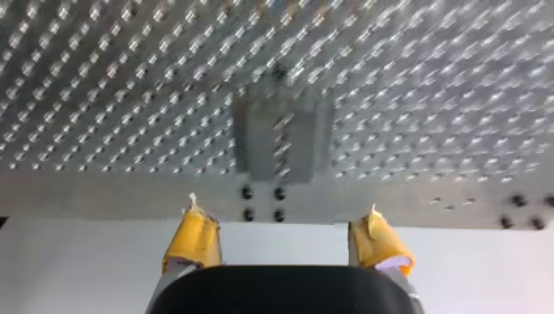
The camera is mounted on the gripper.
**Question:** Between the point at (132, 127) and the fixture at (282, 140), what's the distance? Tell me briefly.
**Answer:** ~17.7 cm

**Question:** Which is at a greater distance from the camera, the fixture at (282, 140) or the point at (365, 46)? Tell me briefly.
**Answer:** The point at (365, 46) is the more distant one.

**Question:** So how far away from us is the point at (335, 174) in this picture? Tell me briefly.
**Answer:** That's 33.8 cm.

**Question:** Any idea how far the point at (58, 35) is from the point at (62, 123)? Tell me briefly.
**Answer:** Roughly 7.5 cm in a straight line.

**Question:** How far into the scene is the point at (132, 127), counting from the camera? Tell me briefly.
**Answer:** About 30.9 cm from the camera.

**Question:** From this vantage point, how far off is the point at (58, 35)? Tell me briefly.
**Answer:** 26.0 cm.

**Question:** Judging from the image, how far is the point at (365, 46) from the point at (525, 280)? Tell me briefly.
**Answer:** Approximately 80.2 cm.

